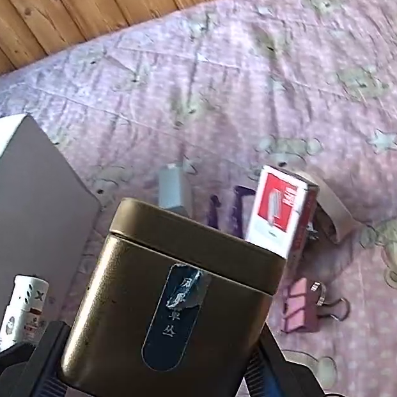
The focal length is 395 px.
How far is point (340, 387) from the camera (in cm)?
19.7
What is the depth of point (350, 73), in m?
0.336
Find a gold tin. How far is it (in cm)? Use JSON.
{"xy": [176, 326], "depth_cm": 9.4}
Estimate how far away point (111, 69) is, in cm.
52.8
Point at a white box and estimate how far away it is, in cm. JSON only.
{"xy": [28, 203], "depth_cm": 28.2}
